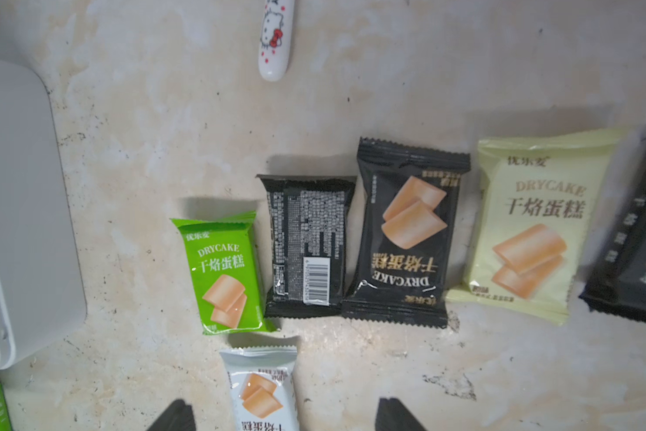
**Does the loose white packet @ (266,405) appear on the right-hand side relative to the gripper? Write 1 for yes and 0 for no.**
0

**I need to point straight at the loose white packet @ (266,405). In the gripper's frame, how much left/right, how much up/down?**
1.5 cm left, 9.4 cm down

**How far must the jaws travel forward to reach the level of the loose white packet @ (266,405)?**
6.3 cm

